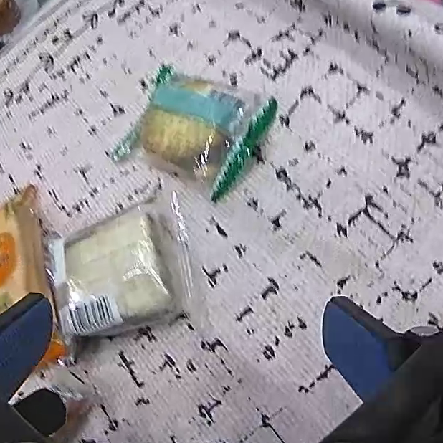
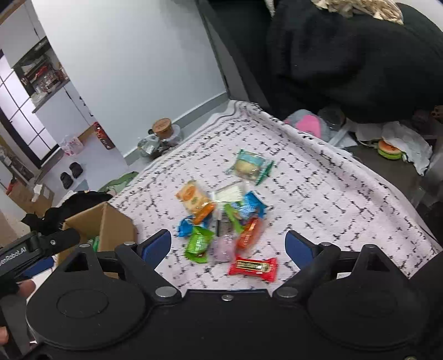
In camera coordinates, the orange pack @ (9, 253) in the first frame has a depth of 0.267 m.
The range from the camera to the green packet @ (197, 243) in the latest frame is 0.302 m.
